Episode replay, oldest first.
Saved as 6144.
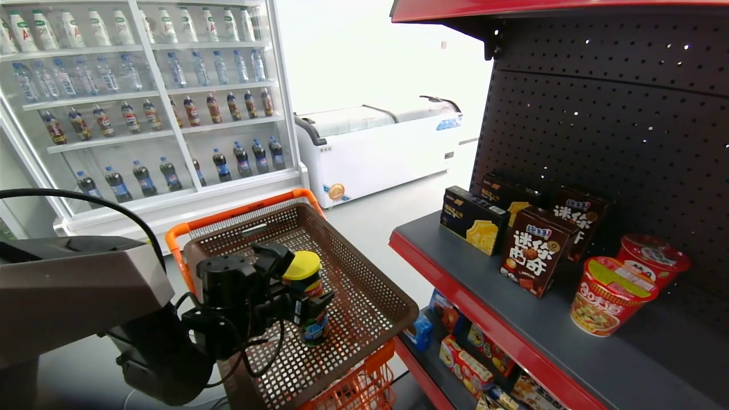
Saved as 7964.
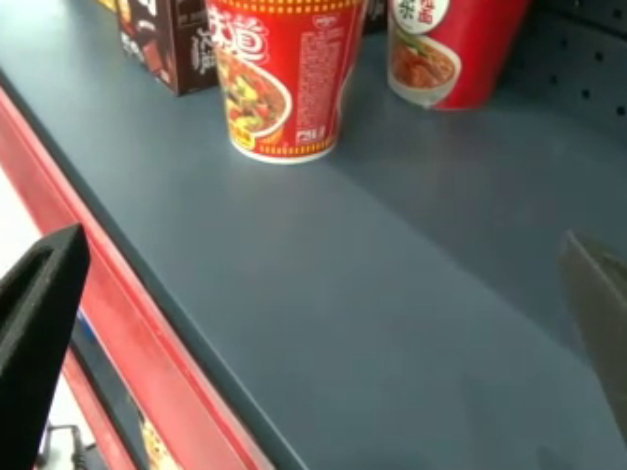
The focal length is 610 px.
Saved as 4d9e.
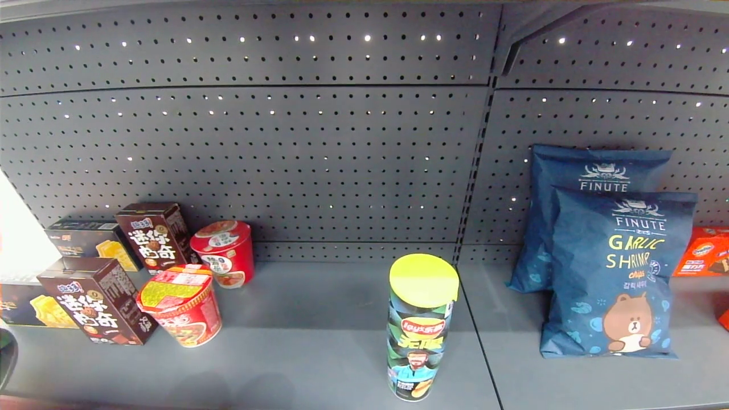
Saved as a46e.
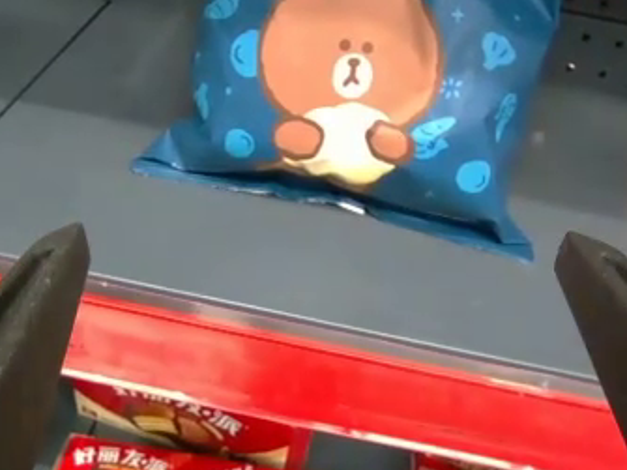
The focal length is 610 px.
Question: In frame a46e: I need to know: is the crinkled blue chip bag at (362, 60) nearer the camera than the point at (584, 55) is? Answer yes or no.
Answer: yes

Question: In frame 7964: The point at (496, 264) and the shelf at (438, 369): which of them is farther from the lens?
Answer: For the point at (496, 264) versus the shelf at (438, 369), the deeper object is the point at (496, 264).

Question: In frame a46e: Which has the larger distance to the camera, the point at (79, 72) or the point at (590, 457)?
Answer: From the camera's viewpoint, the farther of the point at (79, 72) and the point at (590, 457) is the point at (79, 72).

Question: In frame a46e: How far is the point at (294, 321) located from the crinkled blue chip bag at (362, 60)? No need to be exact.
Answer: In the real scene, the point at (294, 321) and the crinkled blue chip bag at (362, 60) are separated by 121 millimetres, point to point.

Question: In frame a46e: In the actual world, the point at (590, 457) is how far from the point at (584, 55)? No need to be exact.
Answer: Going straight from the point at (590, 457) to the point at (584, 55) covers 339 millimetres.

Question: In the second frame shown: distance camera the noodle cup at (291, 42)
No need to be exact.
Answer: From where the picture was taken, the noodle cup at (291, 42) is about 287 millimetres away.

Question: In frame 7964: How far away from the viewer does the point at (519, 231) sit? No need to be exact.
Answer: The camera is separated from the point at (519, 231) by 298 millimetres.

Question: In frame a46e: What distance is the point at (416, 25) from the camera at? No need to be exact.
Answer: From the lens, the point at (416, 25) is about 280 millimetres away.

